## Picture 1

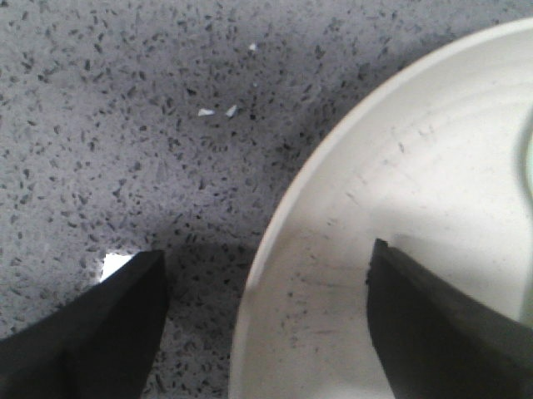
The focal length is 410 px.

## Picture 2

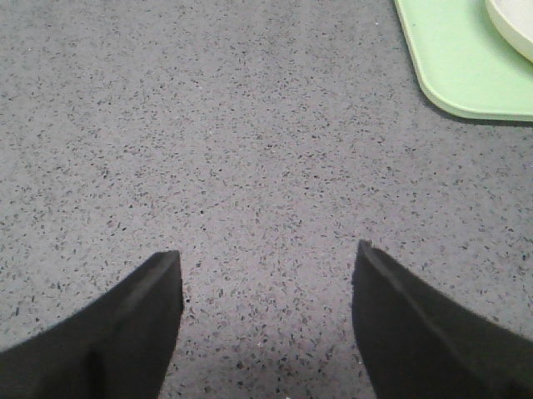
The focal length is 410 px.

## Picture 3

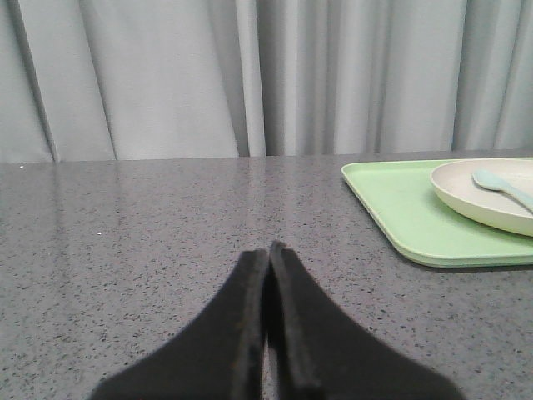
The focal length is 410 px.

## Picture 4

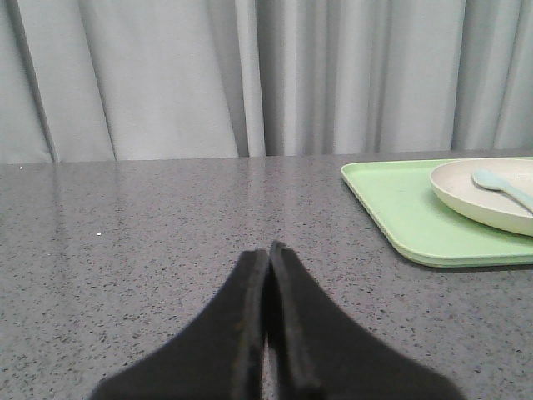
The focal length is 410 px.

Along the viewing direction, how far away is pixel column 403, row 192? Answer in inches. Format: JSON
{"estimate_in": 18.9}

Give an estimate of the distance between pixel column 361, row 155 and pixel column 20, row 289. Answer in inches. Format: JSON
{"estimate_in": 19.6}

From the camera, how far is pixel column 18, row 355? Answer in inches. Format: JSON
{"estimate_in": 9.5}

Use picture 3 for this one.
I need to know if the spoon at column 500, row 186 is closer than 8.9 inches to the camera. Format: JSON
{"estimate": false}

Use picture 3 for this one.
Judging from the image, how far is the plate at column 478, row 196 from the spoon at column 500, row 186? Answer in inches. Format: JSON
{"estimate_in": 1.1}

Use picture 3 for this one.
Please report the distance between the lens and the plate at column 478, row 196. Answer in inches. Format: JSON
{"estimate_in": 17.8}

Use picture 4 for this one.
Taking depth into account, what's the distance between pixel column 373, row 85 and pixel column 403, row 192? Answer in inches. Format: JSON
{"estimate_in": 9.4}

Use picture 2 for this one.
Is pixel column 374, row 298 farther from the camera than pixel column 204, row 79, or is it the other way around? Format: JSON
{"estimate": "pixel column 204, row 79"}

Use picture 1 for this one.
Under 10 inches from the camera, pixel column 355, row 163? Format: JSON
{"estimate": true}

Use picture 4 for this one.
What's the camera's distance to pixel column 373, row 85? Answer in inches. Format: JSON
{"estimate_in": 25.7}

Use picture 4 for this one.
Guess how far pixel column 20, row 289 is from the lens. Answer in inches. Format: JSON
{"estimate_in": 12.2}

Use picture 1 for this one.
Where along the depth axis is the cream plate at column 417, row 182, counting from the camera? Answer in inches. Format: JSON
{"estimate_in": 5.1}

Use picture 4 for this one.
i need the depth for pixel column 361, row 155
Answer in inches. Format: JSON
{"estimate_in": 25.8}

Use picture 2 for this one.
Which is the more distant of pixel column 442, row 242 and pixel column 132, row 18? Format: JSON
{"estimate": "pixel column 132, row 18"}

